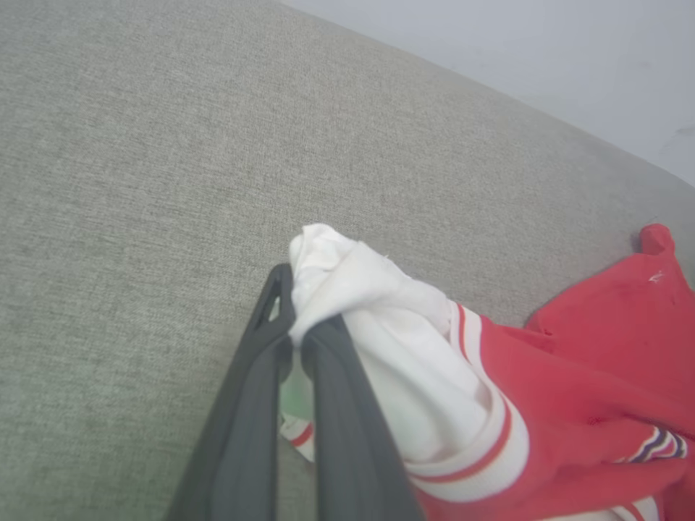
Camera distance of pixel (x=13, y=227), in millimeters? Just the number.
125
What's the depth to pixel (x=551, y=99), in millimeters? Just the number.
621
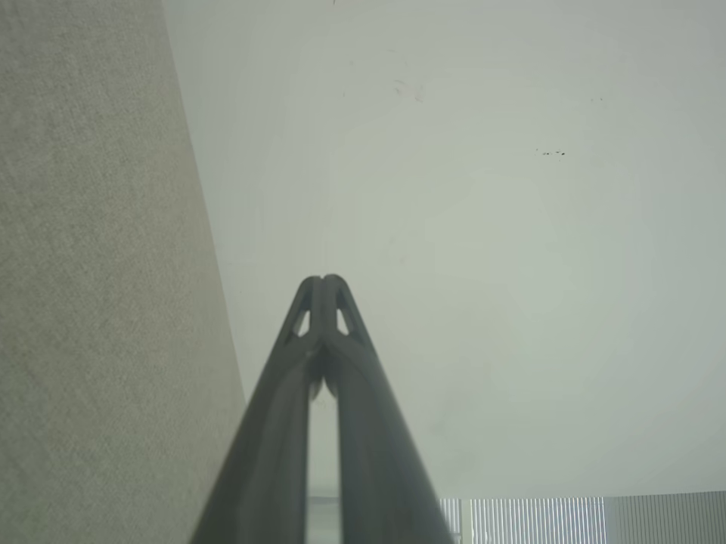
Camera distance of pixel (x=719, y=476), in millimeters? Just the number.
967
What's the depth to pixel (x=601, y=394), in millimeters? Just the number.
852
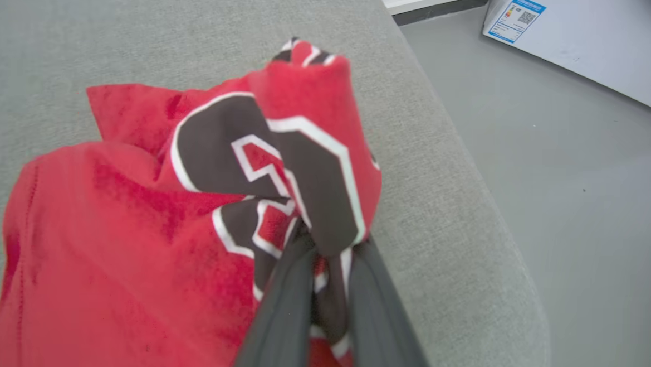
Camera distance of pixel (x=249, y=59), in millimeters? Just the number.
212
What's the depth to pixel (x=456, y=39), in millimeters? Just the number.
647
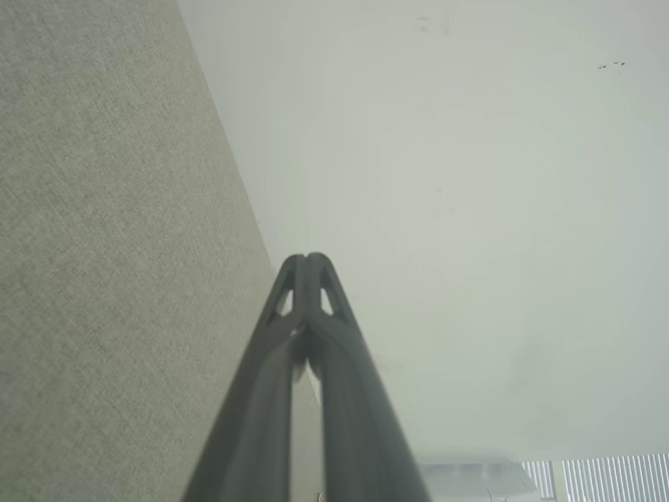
Camera distance of pixel (x=513, y=165), in millimeters? Just the number.
626
What's the depth to pixel (x=297, y=50), in millimeters? Just the number.
525
